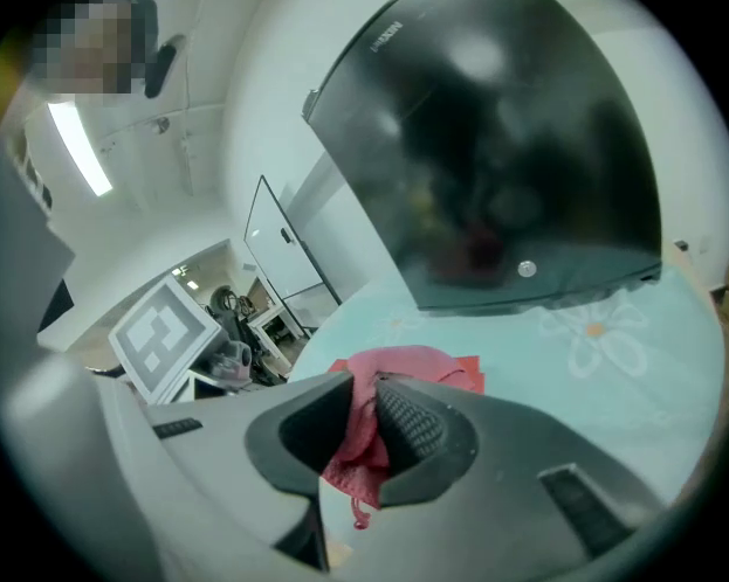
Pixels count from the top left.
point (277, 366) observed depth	229.3 cm.
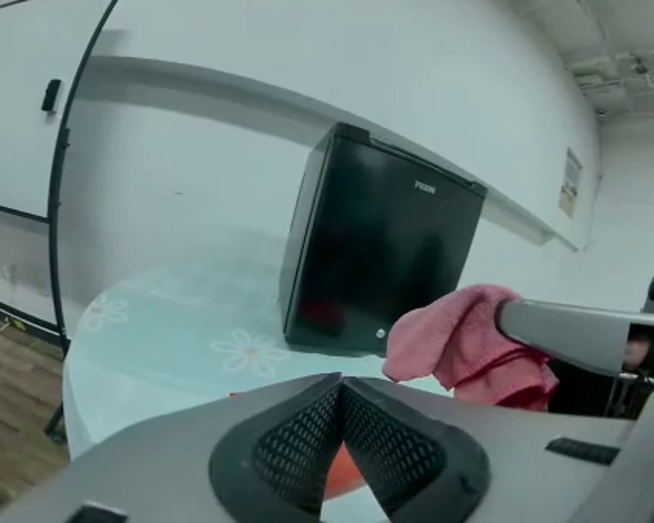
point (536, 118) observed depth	108.6 cm.
